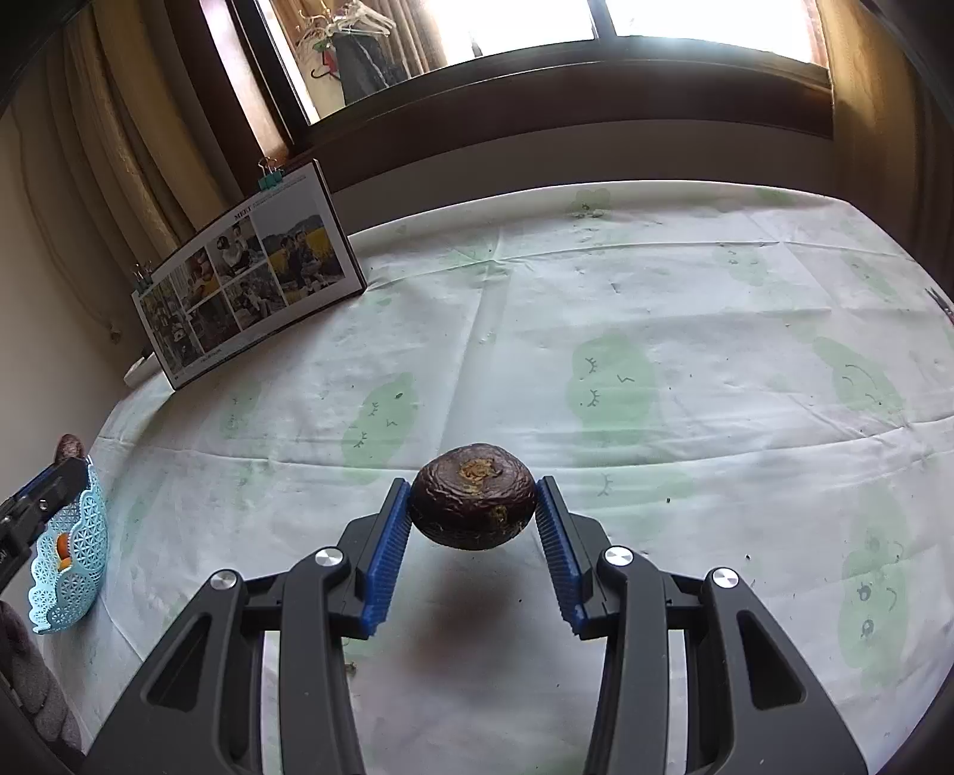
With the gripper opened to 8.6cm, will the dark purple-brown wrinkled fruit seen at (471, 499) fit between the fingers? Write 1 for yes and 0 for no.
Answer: 1
